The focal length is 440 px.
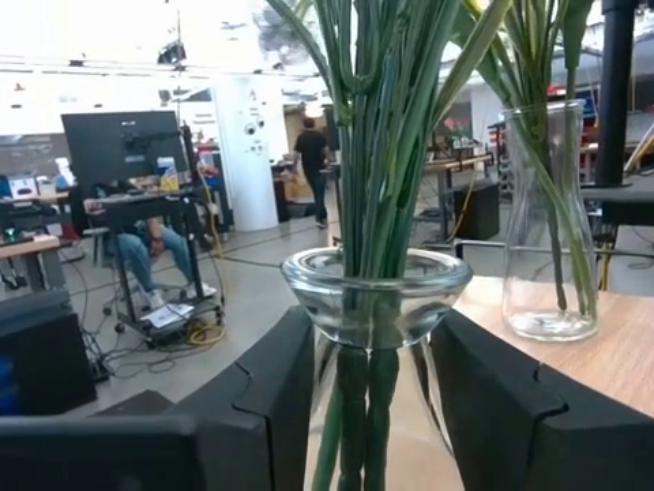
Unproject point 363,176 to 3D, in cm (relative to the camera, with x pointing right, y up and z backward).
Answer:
(0.9, 1.7, -11.0)

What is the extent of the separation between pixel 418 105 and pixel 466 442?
7.5cm

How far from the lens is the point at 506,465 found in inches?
2.66

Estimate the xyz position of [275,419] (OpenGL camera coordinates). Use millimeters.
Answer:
(-7, -25, -63)

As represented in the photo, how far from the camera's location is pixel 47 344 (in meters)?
1.93

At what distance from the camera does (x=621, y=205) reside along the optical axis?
77.7cm

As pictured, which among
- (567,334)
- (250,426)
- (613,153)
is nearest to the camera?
(250,426)

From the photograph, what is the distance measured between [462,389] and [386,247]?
4.1 cm

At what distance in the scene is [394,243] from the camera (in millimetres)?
112

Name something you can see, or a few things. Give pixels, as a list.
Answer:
- glass vase (374,292)

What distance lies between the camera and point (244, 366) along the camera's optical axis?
0.240 feet

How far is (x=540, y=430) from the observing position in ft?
0.19

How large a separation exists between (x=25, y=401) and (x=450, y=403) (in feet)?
7.59

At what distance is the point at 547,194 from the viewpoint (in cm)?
32.6

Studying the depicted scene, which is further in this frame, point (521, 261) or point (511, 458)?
point (521, 261)

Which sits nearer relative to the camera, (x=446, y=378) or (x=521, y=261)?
(x=446, y=378)

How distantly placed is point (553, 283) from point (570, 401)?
31.0 centimetres

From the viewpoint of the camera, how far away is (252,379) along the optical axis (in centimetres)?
6.8
